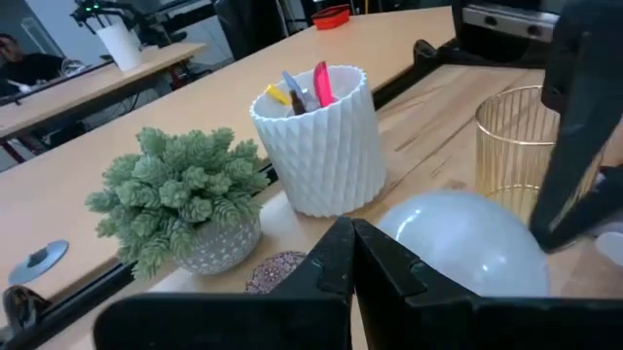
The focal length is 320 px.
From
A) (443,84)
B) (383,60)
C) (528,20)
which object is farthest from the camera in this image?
(383,60)

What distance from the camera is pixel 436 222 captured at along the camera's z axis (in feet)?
0.328

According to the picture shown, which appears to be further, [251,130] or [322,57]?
[322,57]

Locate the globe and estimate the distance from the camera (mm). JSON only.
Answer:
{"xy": [467, 244], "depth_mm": 93}

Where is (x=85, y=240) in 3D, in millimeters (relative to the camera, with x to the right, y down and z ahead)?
(-321, 87, 437)

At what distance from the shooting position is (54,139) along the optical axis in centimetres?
174.1

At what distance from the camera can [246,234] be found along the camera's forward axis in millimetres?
298

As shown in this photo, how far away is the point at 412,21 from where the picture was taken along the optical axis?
3.021ft

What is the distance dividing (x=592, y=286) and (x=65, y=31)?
4.157m

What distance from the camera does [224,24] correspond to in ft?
5.635

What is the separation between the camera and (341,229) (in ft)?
0.303

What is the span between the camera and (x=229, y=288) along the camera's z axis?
0.296 metres

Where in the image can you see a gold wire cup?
[516,146]

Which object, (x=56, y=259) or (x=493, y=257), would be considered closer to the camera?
(x=493, y=257)

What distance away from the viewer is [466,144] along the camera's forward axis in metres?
0.375

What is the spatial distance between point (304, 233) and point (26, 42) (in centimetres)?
402.9

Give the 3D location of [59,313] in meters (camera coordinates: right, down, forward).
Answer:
(-0.249, 0.132, 0.305)

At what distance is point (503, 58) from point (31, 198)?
0.800m

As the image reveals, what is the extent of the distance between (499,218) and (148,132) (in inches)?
9.75
